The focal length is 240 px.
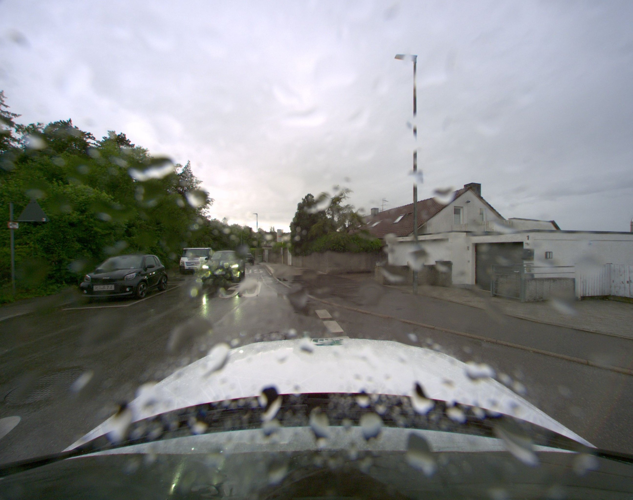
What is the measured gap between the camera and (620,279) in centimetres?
734

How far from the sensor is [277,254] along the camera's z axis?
91.1 ft

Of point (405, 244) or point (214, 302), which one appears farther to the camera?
point (405, 244)

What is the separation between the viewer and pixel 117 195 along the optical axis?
639 inches

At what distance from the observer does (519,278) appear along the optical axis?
23.7 feet

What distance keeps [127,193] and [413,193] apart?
22.7m

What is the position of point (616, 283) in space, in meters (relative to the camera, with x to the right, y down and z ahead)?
(9.26, 1.08, 7.42)

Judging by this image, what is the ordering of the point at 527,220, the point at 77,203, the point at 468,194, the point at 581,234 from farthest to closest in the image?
the point at 468,194, the point at 527,220, the point at 77,203, the point at 581,234

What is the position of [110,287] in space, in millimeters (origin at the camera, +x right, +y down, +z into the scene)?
(-6739, 1244, 7589)

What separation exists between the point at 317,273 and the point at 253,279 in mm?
4250

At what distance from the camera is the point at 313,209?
57.9 feet

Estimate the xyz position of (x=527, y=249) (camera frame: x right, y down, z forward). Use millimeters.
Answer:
(7544, 30, 8647)

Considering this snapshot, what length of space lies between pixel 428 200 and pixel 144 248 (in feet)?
76.4

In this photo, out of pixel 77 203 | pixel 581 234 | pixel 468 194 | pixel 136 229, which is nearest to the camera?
pixel 581 234

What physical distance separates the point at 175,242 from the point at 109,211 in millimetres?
12269

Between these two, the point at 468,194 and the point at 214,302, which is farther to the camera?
the point at 468,194

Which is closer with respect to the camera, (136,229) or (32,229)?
(32,229)

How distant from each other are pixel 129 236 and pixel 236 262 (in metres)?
7.14

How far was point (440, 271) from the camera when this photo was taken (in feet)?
36.7

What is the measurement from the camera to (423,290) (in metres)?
8.76

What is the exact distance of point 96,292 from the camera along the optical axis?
7394 mm

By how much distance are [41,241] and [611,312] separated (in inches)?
704

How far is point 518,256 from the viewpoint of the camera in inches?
369
